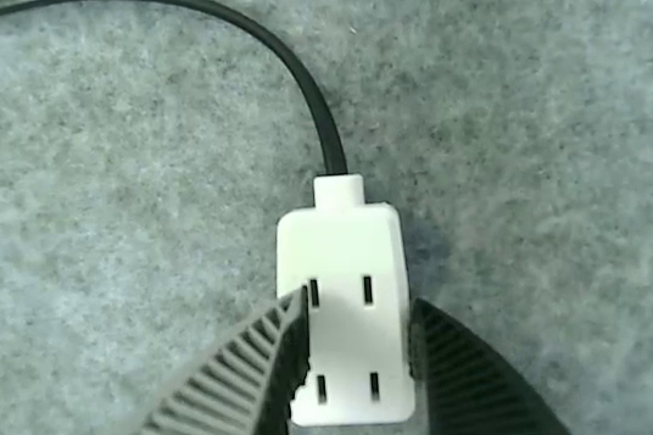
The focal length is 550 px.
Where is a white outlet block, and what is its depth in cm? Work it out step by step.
Position in the image: (342, 254)
Endpoints: (335, 176), (351, 423)
Span in the image = sqrt((351 - 335)^2 + (423 - 176)^2) = 248 px
Actual span ≈ 5.5 cm
Distance from the camera = focal length * actual span / span in the image = 550 * 5.5 / 248 = 12.2 cm
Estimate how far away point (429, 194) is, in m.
0.14
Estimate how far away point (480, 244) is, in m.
0.14
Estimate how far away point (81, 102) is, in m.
0.13
